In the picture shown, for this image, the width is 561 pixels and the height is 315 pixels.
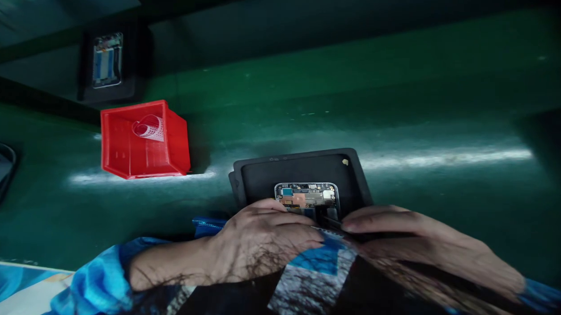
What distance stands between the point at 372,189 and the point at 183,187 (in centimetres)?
29.6

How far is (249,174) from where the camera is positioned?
0.651 ft

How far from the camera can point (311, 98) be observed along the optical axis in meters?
0.256

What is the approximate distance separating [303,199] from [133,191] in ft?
0.970

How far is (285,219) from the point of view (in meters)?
0.154

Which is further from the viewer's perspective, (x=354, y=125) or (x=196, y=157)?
(x=354, y=125)

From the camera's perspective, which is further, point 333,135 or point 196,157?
point 333,135

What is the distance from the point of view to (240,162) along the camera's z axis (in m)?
0.190

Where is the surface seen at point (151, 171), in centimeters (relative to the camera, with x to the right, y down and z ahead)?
(-23.3, 3.5, 20.4)

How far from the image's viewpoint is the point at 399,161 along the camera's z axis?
10.22 inches

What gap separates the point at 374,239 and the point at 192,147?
27.0 centimetres

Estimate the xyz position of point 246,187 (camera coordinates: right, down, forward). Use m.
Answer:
(-0.049, 0.058, 0.198)

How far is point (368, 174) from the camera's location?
9.90 inches

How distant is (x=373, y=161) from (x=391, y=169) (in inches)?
1.04

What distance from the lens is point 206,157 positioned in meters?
0.224

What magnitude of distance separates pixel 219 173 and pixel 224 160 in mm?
31

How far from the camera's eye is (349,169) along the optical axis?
0.216m

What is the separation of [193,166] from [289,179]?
164 millimetres

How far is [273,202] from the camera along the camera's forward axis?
18.1 cm

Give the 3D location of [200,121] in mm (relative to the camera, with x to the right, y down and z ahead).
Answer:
(-146, -89, 232)
